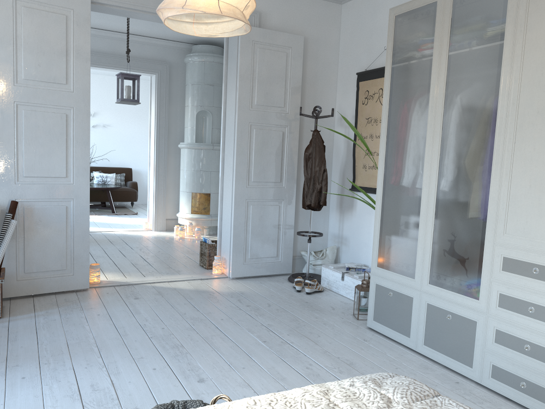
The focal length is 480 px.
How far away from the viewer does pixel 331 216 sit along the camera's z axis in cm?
510

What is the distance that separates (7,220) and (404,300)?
2.81 metres

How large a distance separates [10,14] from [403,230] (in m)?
4.44

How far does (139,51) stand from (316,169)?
12.9ft

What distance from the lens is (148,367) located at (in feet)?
8.54

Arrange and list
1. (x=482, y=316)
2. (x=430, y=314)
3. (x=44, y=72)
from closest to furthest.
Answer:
(x=482, y=316)
(x=430, y=314)
(x=44, y=72)

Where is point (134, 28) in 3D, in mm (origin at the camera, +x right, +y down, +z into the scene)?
(-1851, -2354, 6517)

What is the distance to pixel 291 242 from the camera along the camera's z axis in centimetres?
486

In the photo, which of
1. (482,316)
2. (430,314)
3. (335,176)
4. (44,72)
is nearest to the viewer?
(482,316)

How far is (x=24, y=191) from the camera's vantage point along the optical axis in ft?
11.9

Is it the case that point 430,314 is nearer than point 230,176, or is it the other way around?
point 430,314

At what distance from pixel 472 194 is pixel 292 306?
2098 mm

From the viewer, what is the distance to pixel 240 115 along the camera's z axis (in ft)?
14.6

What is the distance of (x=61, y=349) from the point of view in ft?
9.15

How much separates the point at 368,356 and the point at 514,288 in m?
0.94

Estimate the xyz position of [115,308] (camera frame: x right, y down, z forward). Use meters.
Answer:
(-1.16, 0.77, 3.57)

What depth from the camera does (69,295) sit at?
3.84 m

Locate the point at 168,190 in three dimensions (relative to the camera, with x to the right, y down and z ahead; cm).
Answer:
(-159, -21, 739)

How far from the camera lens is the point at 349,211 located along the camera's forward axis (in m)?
4.82

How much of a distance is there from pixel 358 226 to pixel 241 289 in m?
1.30

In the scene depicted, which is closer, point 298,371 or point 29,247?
point 298,371

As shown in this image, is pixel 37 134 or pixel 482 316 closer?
pixel 482 316

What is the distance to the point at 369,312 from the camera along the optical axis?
339cm
